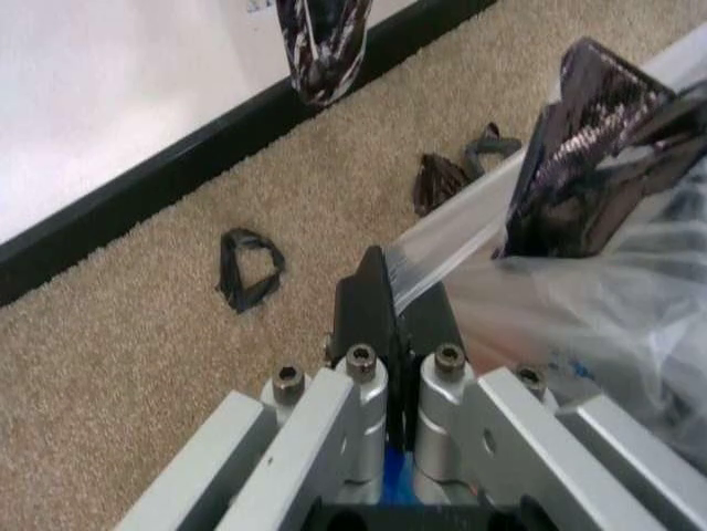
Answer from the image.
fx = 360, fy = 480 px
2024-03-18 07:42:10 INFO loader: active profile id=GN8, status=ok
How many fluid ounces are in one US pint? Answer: There are 16 US fluid ounces in one US pint.
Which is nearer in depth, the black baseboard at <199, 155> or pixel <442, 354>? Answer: Pixel <442, 354>.
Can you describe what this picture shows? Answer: A robotic gripper pinches a clear plastic bag above a carpeted floor scattered with crumpled dark pieces, beside a white wall.
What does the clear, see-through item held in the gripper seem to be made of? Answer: Thin plastic
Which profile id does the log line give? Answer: GN8
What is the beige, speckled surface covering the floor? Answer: Carpet
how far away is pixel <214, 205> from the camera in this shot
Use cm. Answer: Around 36.3 centimeters.
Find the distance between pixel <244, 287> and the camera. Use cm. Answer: Around 34.1 centimeters.
